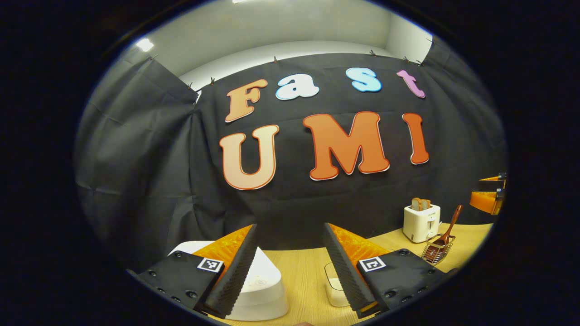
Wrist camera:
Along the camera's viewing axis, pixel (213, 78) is 75.4 centimetres out.
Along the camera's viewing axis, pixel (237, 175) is 55.5 centimetres out.
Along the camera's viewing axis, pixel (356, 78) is 53.2 centimetres out.
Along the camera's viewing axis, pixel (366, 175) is 48.5 centimetres out.
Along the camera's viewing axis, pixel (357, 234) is 49.0 centimetres out.
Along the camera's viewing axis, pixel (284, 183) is 51.6 centimetres out.
